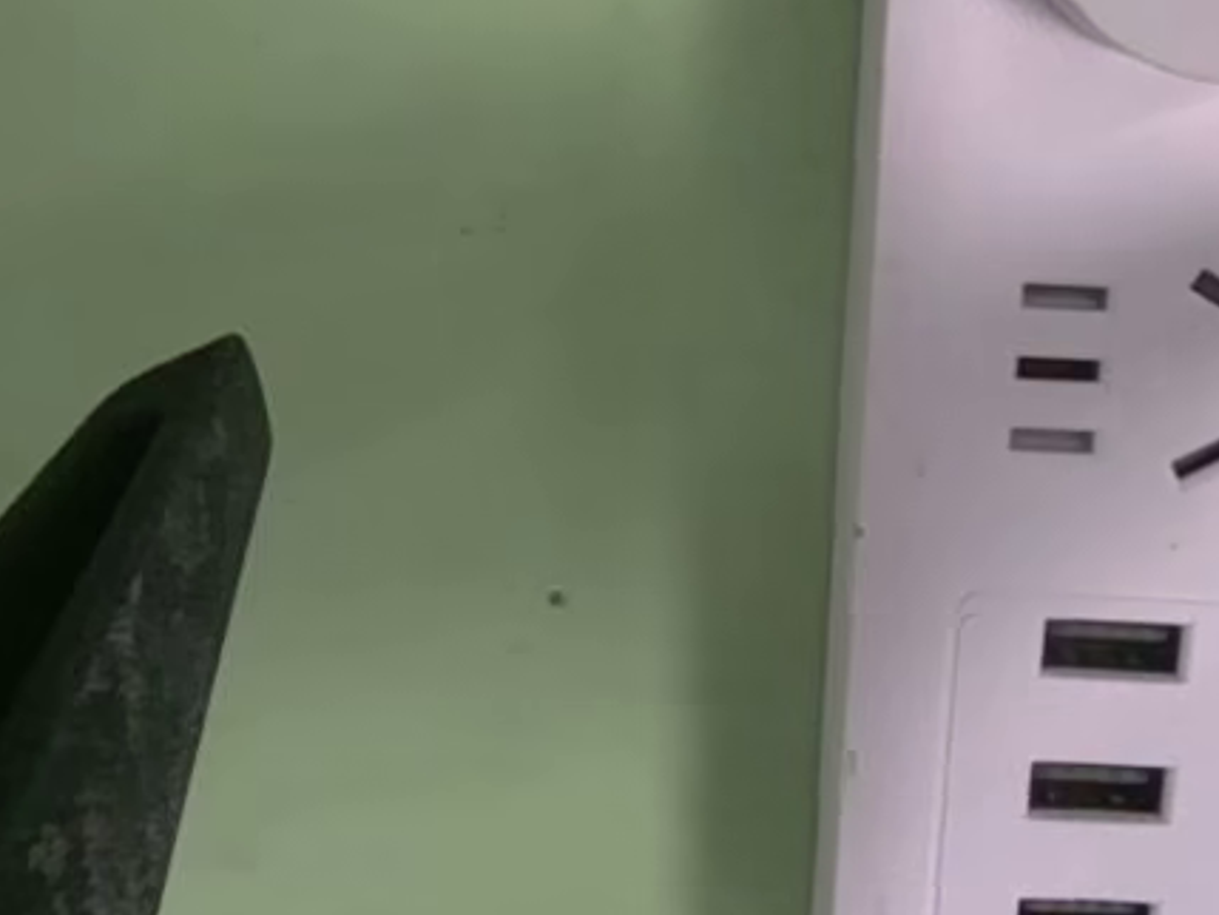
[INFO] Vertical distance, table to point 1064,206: 3 centimeters
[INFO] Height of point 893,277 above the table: 3 centimeters
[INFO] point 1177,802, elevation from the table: 3 centimeters
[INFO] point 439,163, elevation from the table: 0 centimeters
